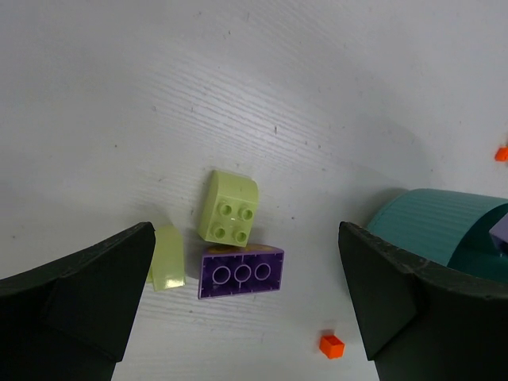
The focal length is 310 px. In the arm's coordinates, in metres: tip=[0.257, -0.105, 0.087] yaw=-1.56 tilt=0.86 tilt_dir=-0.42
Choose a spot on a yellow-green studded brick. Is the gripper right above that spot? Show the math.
Yellow-green studded brick: at (231, 208)
Where the gripper would land: (203, 206)
Offset right in the image ≈ 0.015 m
Offset up in the image ≈ 0.000 m
Image right, in the arm's axes = (cos(yaw), sin(yaw)) = (cos(-1.56), sin(-1.56)) = (0.011, -1.000)
Image up, in the arm's axes = (-sin(yaw), cos(yaw)) = (1.000, 0.011)
Move = offset right * image right + offset up * image up = 0.015 * (0.011, -1.000) + 0.000 * (1.000, 0.011) = (0.000, -0.015) m
Target = tip + move = (0.257, -0.105) + (0.000, -0.015) = (0.257, -0.120) m
Distance to move = sqrt(0.000^2 + (-0.015)^2) = 0.015 m
Lined up (within 0.02 m)? 0.015 < 0.02, so yes
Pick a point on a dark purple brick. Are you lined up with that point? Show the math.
Dark purple brick: at (240, 274)
Where the gripper would land: (203, 206)
Offset right in the image ≈ 0.024 m
Offset up in the image ≈ -0.051 m
Image right, in the arm's axes = (cos(yaw), sin(yaw)) = (cos(-1.56), sin(-1.56)) = (0.011, -1.000)
Image up, in the arm's axes = (-sin(yaw), cos(yaw)) = (1.000, 0.011)
Move = offset right * image right + offset up * image up = 0.024 * (0.011, -1.000) + (-0.051) * (1.000, 0.011) = (-0.051, -0.025) m
Target = tip + move = (0.257, -0.105) + (-0.051, -0.025) = (0.206, -0.130) m
Distance to move = sqrt((-0.051)^2 + (-0.025)^2) = 0.057 m
Lined up (within 0.02 m)? 0.057 >= 0.02, so no
